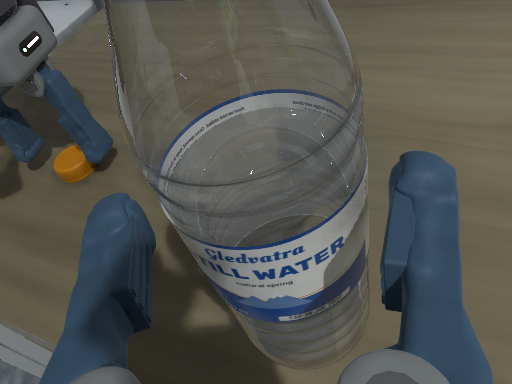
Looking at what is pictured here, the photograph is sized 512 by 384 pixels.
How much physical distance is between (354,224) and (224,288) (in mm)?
47

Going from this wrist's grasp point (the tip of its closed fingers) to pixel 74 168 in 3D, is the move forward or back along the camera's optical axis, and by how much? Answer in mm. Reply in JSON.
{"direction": "forward", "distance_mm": 182}

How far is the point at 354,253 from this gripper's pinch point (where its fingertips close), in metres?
0.03

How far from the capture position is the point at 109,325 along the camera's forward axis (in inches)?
3.46

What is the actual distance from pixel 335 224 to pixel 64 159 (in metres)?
0.27

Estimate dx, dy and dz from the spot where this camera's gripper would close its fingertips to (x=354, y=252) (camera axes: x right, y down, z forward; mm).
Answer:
(29, 16, 3)

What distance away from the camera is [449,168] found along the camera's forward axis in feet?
0.33

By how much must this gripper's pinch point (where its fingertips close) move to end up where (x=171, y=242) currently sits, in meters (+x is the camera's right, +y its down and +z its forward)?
(-0.056, 0.029, 0.130)

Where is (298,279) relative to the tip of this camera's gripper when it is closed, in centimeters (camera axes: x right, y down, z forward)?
(1.0, 2.3, -0.6)

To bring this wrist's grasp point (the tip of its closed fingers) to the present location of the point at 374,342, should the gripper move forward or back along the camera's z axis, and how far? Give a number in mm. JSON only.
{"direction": "forward", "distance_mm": 65}

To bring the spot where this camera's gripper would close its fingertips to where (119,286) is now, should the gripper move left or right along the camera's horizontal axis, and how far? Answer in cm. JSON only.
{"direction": "left", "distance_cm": 3.4}

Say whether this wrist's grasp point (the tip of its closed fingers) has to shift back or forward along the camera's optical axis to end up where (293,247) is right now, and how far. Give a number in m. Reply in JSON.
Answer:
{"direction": "back", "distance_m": 0.019}

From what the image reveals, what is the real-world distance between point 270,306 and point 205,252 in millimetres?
32

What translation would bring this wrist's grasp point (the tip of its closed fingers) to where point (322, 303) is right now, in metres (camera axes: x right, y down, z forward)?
(0.020, 0.034, 0.010)

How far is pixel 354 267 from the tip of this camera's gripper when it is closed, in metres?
0.04

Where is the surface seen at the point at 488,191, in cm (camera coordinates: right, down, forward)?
(13.1, 0.0, 22.5)

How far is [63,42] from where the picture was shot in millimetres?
502

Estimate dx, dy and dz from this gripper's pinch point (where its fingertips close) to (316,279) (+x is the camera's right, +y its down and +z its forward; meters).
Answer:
(0.016, 0.023, -0.003)

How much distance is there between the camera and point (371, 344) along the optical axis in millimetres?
187

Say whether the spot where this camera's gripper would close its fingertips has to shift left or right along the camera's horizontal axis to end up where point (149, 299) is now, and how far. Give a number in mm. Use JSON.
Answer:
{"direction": "left", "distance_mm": 30}
